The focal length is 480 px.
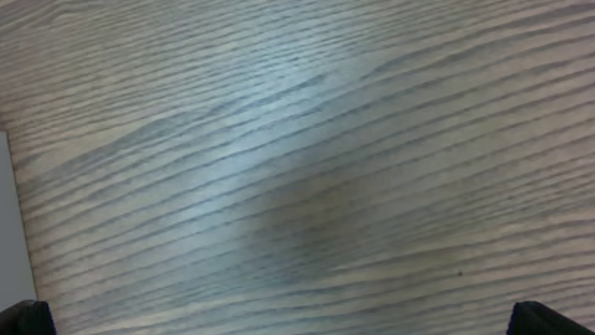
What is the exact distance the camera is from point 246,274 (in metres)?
0.305

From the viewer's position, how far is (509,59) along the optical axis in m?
0.298

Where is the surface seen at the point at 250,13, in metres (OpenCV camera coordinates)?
(-0.030, -0.096, 0.296)

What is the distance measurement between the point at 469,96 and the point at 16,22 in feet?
0.958

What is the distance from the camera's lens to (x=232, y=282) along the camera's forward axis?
305 millimetres

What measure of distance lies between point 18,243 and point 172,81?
14.2 centimetres

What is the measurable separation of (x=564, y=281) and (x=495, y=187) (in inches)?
2.88

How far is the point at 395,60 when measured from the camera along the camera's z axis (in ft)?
0.977

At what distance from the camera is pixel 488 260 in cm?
30.5

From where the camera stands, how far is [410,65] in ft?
0.978

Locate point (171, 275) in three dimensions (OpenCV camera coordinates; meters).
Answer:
(-0.082, 0.069, 0.305)

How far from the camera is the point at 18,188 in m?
0.301

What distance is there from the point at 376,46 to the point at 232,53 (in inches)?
3.54

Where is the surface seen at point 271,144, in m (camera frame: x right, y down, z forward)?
(-0.017, -0.014, 0.300)

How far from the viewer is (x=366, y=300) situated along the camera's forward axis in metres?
0.306

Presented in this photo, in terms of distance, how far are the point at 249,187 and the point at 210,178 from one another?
0.025 m

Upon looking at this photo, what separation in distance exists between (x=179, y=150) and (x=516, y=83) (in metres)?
0.214

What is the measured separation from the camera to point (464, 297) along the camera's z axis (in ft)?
1.005
